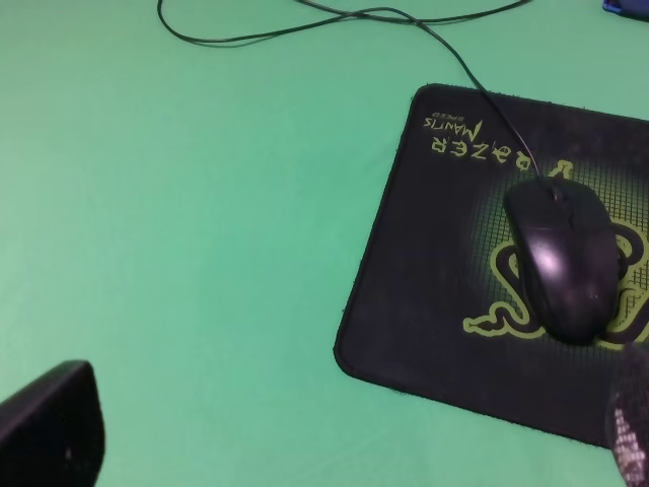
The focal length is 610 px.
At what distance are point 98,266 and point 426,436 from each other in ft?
0.773

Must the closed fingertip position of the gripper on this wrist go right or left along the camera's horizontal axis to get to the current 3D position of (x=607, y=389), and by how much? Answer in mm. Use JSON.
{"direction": "right", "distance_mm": 43}

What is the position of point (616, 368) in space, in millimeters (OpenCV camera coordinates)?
(162, 69, 353)

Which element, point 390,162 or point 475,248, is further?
point 390,162

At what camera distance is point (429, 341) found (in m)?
0.371

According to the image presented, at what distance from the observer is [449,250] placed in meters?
0.404

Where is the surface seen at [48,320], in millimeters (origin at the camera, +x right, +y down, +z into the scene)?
(-177, 46, 390)

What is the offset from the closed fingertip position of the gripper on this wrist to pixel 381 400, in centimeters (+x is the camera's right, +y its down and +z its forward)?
(2.7, 5.8, 23.2)

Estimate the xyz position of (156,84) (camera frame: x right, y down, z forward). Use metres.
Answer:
(-0.139, -0.130, 0.498)

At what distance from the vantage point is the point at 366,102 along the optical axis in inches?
18.95

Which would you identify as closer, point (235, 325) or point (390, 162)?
point (235, 325)

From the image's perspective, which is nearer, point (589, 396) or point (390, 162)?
point (589, 396)

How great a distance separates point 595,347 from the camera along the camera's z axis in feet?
1.190

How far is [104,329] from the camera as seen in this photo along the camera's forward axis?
385 mm

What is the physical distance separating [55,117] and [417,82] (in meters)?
0.285

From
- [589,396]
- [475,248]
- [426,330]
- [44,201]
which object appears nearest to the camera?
[589,396]

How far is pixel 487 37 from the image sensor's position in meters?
0.516

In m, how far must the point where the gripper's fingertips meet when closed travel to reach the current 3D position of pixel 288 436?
0.237

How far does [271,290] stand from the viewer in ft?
1.298

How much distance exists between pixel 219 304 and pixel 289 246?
6.1cm

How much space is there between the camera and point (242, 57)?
1.680 ft

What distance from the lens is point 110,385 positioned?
36.2 centimetres

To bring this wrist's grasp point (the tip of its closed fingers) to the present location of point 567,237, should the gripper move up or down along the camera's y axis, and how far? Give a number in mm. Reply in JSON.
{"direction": "up", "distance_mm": 35}

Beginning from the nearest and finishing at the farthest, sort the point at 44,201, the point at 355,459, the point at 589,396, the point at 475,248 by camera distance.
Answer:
1. the point at 589,396
2. the point at 355,459
3. the point at 475,248
4. the point at 44,201

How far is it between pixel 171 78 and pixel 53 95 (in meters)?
0.094

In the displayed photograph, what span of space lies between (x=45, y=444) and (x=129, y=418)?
0.038ft

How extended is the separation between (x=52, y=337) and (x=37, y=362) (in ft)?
0.057
